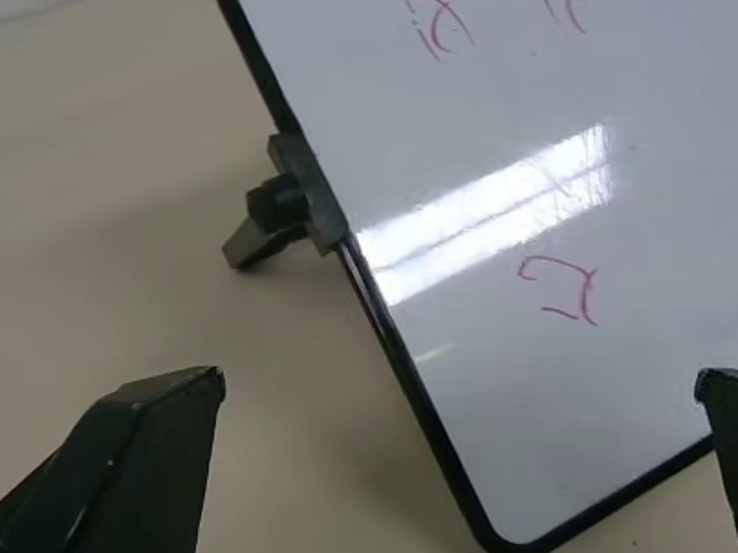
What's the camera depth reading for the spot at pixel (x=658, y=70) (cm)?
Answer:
About 22.8 cm.
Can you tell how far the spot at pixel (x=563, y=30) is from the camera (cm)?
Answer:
About 22.5 cm.
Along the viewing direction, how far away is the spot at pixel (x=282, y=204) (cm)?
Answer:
About 19.1 cm.
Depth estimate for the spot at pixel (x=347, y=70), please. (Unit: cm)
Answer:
About 20.8 cm.
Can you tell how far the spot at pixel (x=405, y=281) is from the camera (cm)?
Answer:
About 19.6 cm.
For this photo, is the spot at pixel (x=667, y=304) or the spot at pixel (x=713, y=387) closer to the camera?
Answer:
The spot at pixel (x=713, y=387).
